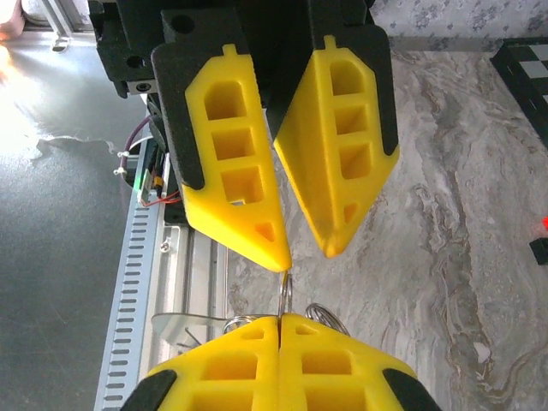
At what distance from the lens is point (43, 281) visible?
39.0 cm

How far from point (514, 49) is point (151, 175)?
0.65 metres

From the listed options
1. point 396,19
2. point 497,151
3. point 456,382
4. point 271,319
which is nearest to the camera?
point 271,319

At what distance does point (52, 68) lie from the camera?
554mm

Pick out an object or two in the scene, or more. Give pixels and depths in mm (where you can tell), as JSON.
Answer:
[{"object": "flat silvery key", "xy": [184, 319], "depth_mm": 372}, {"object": "keyring", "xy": [287, 292]}]

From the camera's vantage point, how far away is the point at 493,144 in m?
0.53

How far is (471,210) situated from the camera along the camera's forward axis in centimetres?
46.7

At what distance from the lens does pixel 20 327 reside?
1.198 feet

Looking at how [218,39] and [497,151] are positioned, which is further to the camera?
[497,151]

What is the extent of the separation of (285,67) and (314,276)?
326mm

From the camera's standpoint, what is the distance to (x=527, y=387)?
1.190ft

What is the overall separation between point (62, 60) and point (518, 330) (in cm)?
78.1

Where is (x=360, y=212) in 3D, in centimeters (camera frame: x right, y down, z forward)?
(2.6, 0.2, 10.3)

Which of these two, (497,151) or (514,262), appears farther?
(497,151)

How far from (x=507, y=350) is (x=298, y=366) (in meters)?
0.43

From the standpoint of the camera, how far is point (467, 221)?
0.46 metres

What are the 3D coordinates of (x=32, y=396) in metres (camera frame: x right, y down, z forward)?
(-0.246, 0.193, 0.335)

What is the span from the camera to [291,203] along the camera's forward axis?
1.500ft
